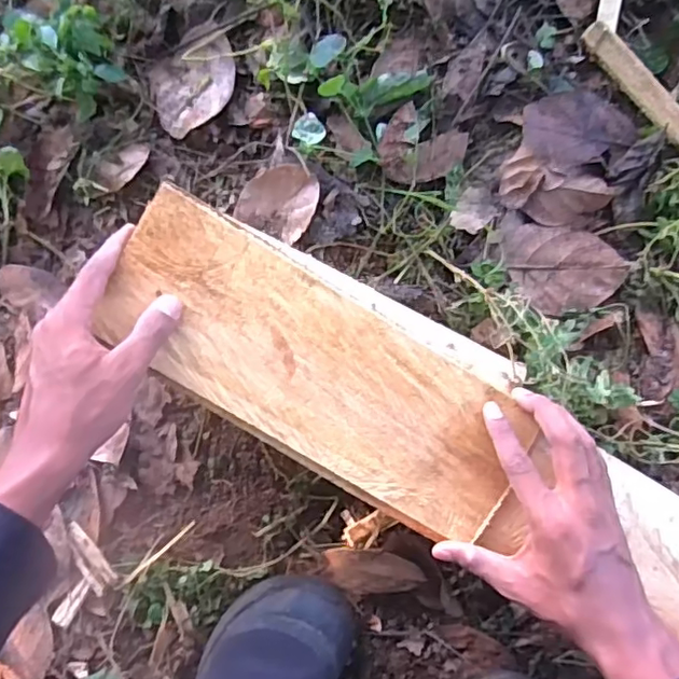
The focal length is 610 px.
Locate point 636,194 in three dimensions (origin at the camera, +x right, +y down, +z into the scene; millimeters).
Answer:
(239, -117, 489)

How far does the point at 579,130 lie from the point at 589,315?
147 mm

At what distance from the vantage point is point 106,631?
0.51m

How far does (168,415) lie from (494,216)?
0.32m

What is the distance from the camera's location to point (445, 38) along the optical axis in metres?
0.49

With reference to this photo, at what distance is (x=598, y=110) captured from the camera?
1.590 feet

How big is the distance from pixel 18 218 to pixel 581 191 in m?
0.47

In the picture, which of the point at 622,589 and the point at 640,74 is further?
the point at 640,74

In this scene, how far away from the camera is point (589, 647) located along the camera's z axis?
0.38 metres

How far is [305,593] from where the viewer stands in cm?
47.6

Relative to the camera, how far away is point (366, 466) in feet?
1.40

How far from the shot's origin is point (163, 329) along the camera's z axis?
15.46 inches

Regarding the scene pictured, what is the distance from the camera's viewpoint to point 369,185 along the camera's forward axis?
49.5 cm

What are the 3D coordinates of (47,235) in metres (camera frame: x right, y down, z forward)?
(-0.249, -0.089, 0.520)

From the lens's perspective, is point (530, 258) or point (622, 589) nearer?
point (622, 589)

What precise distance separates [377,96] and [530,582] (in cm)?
37.4

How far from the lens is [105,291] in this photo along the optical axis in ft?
1.30

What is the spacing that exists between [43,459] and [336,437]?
0.18 meters

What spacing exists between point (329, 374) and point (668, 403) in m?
0.29

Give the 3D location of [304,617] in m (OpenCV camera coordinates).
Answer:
(-0.027, 0.214, 0.470)
